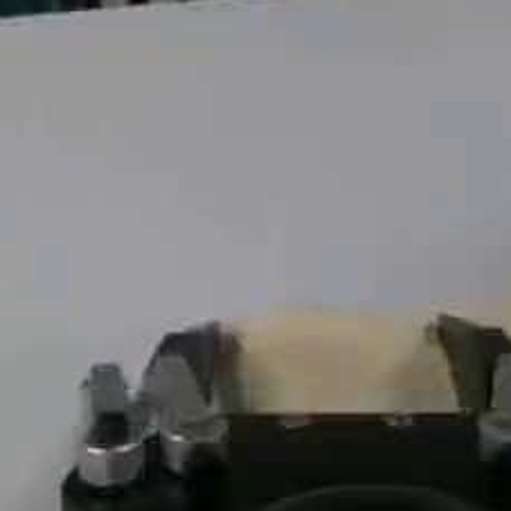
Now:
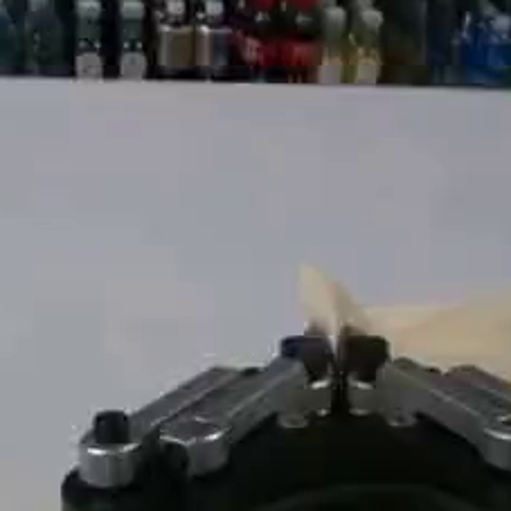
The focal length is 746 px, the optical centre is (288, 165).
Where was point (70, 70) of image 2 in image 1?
[92, 8]
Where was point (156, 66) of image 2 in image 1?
out of view
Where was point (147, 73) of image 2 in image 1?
[179, 2]
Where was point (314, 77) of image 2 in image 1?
out of view
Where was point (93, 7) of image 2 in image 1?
out of view
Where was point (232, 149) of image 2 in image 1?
[259, 87]
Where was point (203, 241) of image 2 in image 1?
[223, 223]
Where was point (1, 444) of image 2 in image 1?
out of view
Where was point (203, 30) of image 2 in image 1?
out of view
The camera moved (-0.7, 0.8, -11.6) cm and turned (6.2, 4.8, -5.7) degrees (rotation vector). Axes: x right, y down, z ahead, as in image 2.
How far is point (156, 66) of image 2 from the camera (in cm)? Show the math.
In image 1: out of view, so can't triangulate
Depth ≈ 134.9 cm
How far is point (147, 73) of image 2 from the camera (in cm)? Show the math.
In image 1: (179, 2)
Lens distortion: small
Without the rotation = (179, 2) rotated by (-6.2, -4.8, 5.7) degrees = (130, 70)
Shift in x = 130 − 147 = -17 px
Pixels from centre = 130 − 288 = -158 px
Depth = (focal length × move right − pixels from centre × move ahead) / shift = (746 × (-0.7) − (-158) × (-11.6)) / (-17) = (-522.2 − 1832.8) / (-17) = -2355 / (-17) = 138.5 cm
